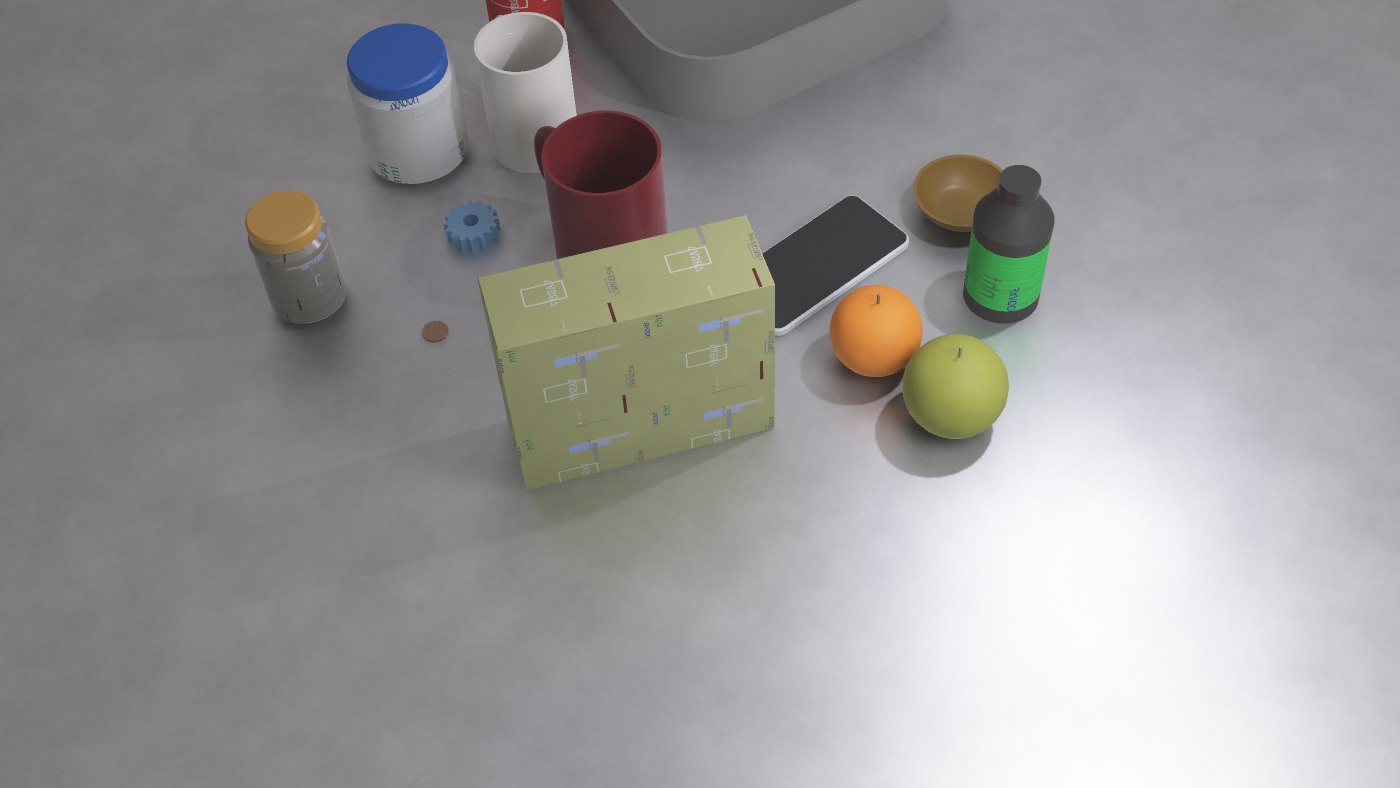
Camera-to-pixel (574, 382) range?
approx. 1.1 meters
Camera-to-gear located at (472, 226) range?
approx. 1.3 meters
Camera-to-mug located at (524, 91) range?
approx. 1.3 meters
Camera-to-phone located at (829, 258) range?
approx. 1.3 meters
